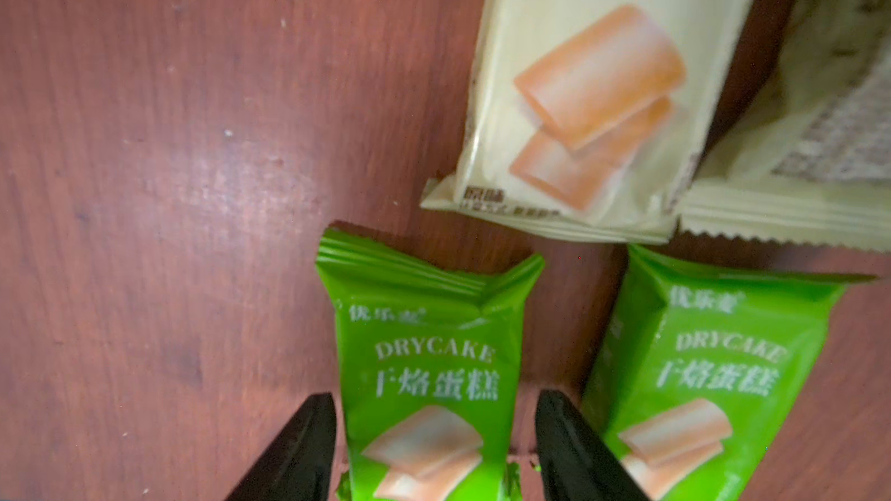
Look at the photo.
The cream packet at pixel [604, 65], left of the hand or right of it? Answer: right
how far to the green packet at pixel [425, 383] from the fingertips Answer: 1.6cm
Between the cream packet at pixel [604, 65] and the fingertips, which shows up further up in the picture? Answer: the cream packet at pixel [604, 65]
